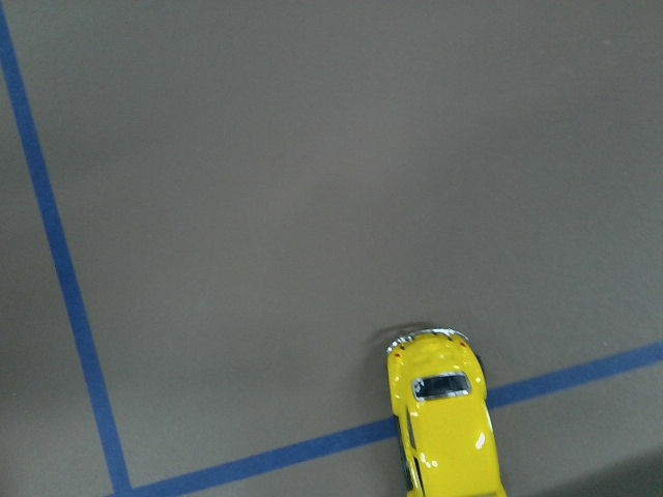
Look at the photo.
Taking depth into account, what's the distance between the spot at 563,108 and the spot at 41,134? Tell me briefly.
roughly 29.5 cm
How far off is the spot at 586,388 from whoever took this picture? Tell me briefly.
24.8 cm.
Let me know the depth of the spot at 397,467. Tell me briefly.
It's roughly 25.0 cm from the lens.
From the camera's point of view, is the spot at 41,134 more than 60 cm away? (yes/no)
No.
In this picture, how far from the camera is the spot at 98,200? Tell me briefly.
The spot at 98,200 sits about 27.3 cm away.
